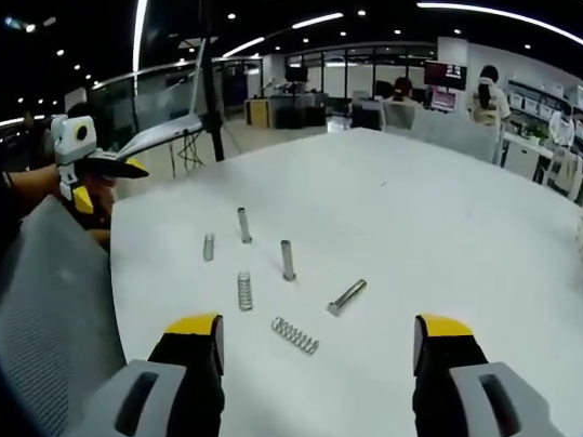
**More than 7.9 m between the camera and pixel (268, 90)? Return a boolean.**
False

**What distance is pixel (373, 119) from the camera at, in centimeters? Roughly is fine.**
About 438 cm.

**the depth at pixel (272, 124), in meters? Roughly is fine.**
About 5.15 m.

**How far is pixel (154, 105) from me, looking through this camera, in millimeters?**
About 4396 mm.

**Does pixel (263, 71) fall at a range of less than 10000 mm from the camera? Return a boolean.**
True

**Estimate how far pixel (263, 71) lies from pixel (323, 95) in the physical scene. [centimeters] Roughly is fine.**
About 174 cm.

